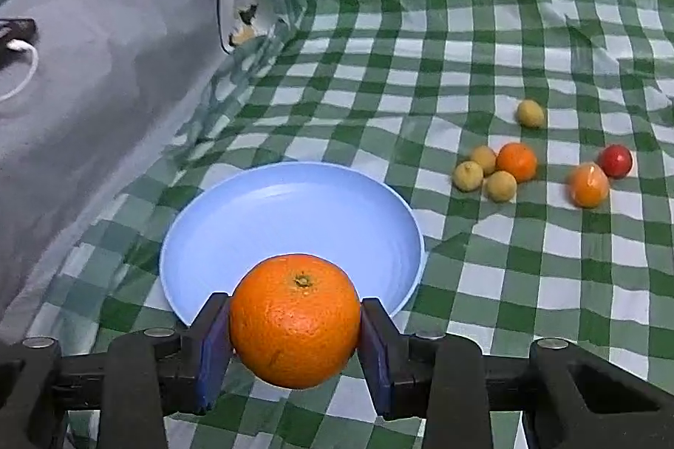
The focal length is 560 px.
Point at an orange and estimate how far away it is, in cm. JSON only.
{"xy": [294, 309], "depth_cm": 12.7}
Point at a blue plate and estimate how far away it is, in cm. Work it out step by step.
Pixel: (331, 213)
Edges: (163, 246), (420, 234)
Span in pixels = √((420 − 163)² + (246 − 234)²) = 257 px
Actual span ≈ 19.8 cm
Distance = focal length × actual span ÷ span in pixels = 560 × 19.8 ÷ 257 = 43.1 cm
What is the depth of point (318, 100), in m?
0.59
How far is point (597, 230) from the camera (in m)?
0.41
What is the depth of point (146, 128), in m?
0.58
